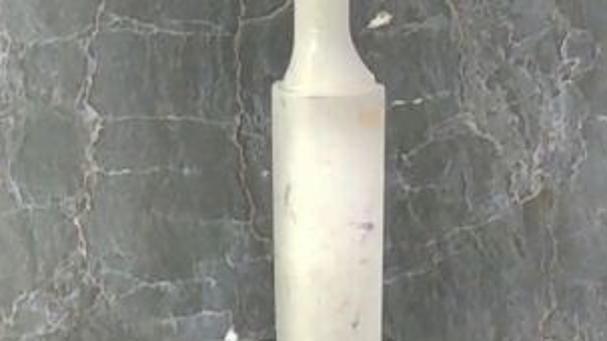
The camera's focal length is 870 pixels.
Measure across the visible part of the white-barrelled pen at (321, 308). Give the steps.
Actual span ≈ 1.2 cm
Opposite edges: (277, 308), (381, 308)
Apparent span = 381 − 277 = 104 px
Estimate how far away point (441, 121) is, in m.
0.205
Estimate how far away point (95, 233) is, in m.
0.183
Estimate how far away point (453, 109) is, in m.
0.206
